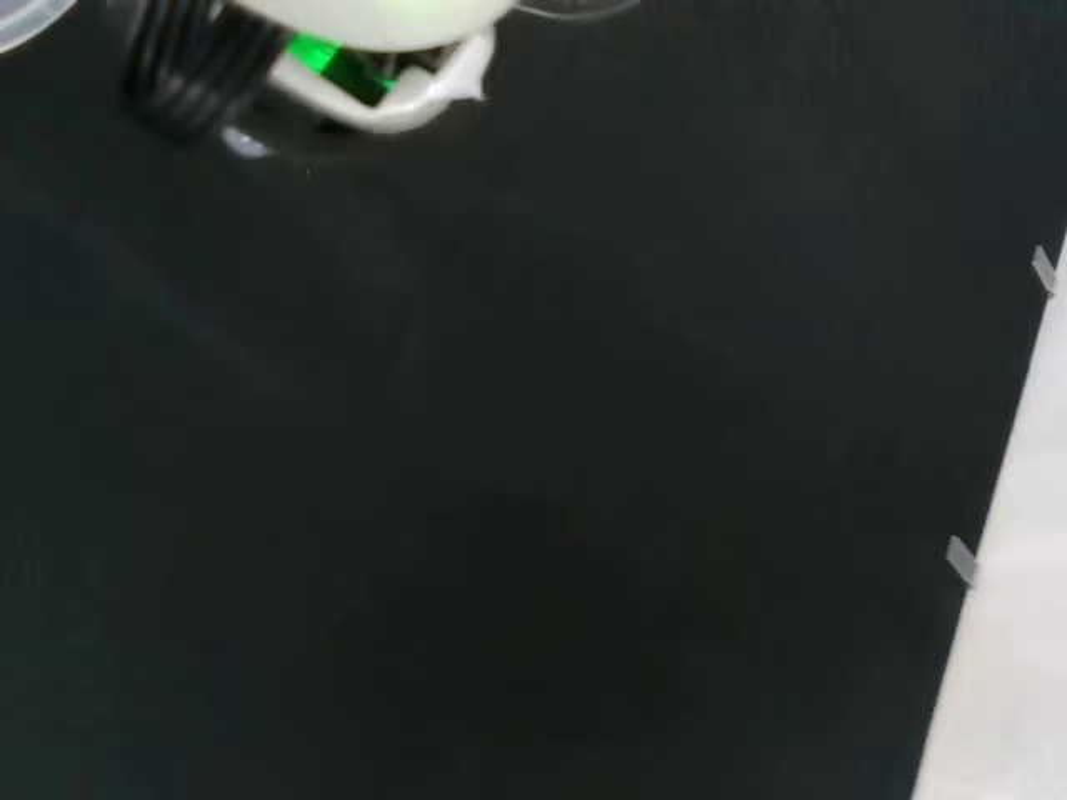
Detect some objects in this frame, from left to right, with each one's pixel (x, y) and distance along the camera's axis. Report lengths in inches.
- gray tape piece: [959, 555], 28.9 in
- white paper sheet: [999, 729], 26.0 in

